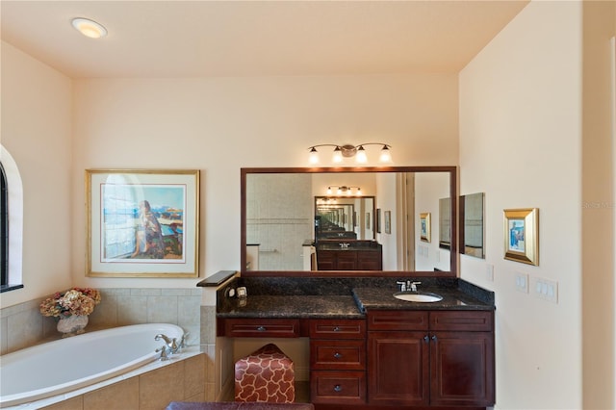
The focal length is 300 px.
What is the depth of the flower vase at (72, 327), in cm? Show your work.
Edge pixels: (56, 328), (88, 322)
Physical size ≈ 26.8 cm
Size in the image = √((88 - 56)² + (328 - 322)²) = 33 px
Depth = focal length · physical size / size in the image = 300 · 26.8 / 33 = 243.6 cm
